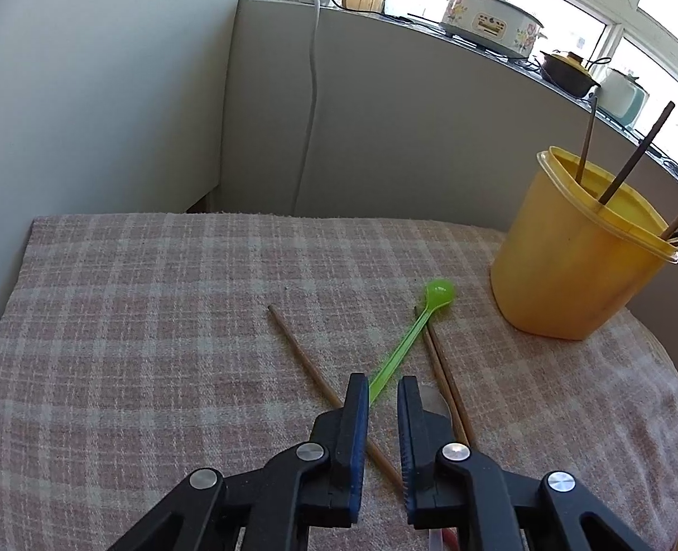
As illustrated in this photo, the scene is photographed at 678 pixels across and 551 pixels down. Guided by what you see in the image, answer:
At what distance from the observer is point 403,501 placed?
0.162 m

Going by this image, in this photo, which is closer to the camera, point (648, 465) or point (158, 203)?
point (648, 465)

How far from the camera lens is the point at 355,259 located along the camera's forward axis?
0.294 meters

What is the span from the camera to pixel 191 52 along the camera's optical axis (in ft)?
1.113

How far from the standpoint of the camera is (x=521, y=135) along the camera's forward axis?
0.355 metres

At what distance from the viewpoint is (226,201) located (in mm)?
588

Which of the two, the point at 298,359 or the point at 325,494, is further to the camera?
the point at 298,359

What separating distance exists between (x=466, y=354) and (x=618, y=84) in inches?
37.01

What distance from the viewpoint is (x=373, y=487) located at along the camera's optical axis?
16.6 centimetres

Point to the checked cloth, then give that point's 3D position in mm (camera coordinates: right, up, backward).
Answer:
[155,309], at (-129, -21, -217)

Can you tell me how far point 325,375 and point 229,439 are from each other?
0.074 meters

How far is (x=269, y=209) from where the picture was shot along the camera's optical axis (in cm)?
55.5

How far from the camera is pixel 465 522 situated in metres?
0.055

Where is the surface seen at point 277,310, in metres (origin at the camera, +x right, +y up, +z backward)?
(-0.044, -0.024, -0.241)

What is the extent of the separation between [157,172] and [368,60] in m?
0.303

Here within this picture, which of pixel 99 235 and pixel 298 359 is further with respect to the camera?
pixel 99 235

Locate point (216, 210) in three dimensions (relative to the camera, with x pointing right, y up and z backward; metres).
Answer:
(-0.232, 0.123, -0.612)

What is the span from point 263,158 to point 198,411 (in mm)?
417
